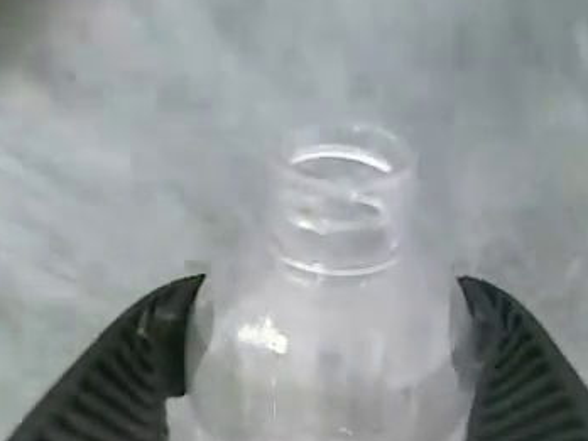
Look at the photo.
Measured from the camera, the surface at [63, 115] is 203 mm away.
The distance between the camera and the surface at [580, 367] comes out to 226 mm.
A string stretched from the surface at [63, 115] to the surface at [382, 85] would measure 84 mm.
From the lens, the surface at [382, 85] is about 203 mm away.
